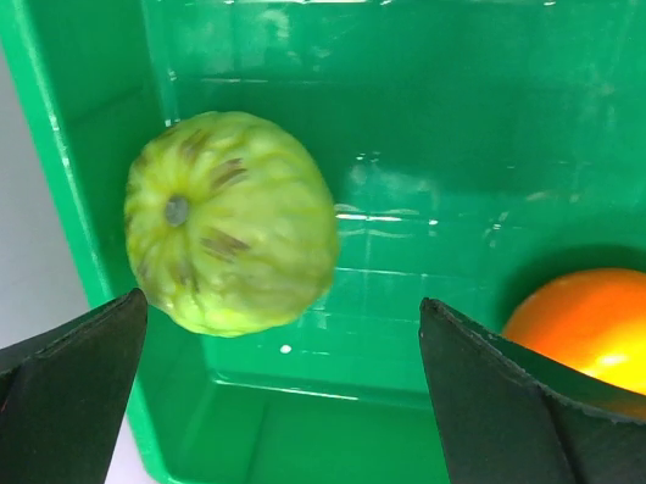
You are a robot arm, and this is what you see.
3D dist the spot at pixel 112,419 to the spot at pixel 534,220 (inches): 6.5
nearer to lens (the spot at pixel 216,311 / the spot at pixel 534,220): spot at pixel 216,311
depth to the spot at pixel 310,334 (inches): 9.5
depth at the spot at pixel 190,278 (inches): 5.4
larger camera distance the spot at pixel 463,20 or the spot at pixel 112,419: spot at pixel 463,20
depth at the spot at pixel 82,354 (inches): 4.1
